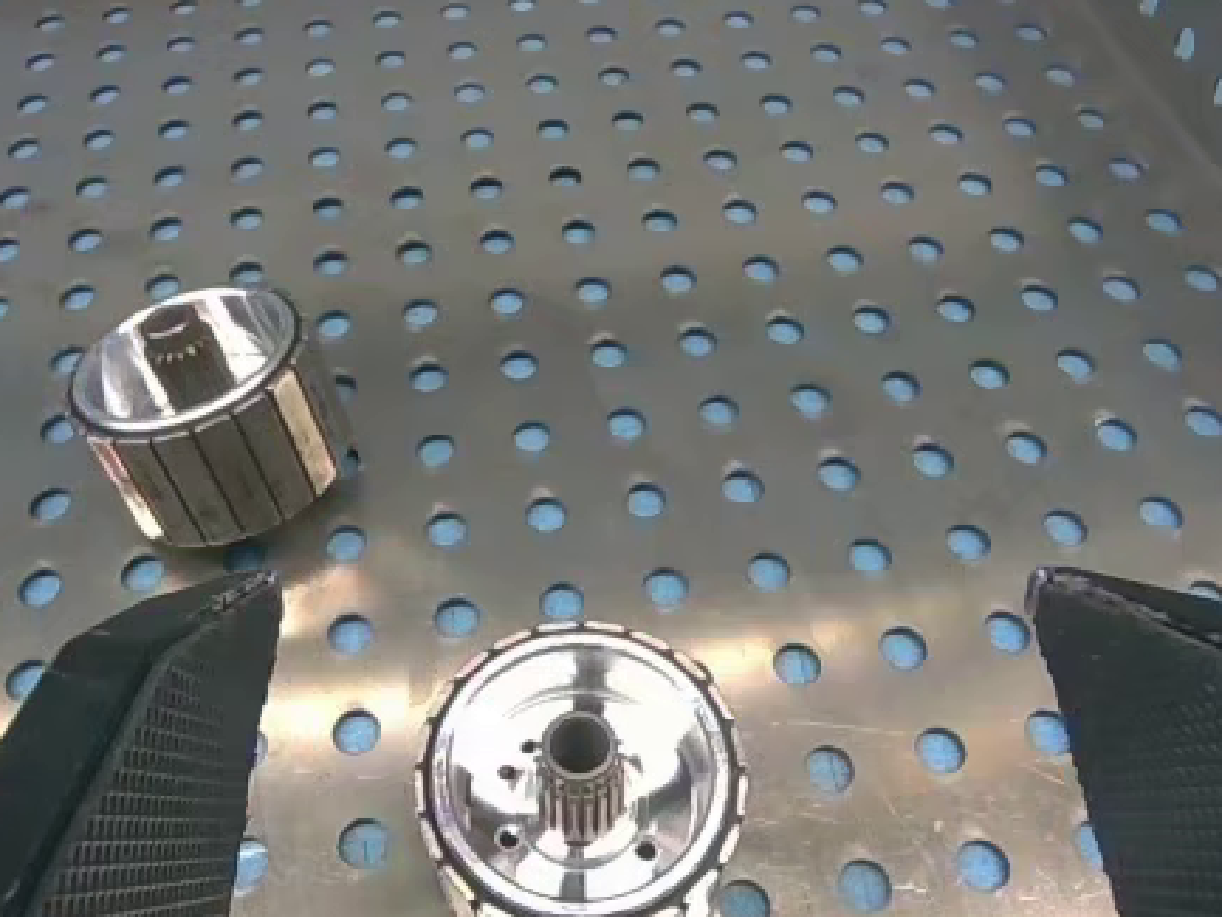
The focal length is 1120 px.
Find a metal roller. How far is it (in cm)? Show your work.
Pixel: (204, 407)
Edge pixels: (156, 304), (268, 529)
Span in pixels = sqrt((268 - 156)**2 + (529 - 304)**2) = 251 px
True span ~ 4.7 cm
Distance from the camera = focal length * true span / span in pixels = 1120 * 4.7 / 251 = 21.0 cm
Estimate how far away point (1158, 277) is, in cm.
25.0
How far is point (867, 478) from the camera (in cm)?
22.3
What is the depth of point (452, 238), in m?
0.265
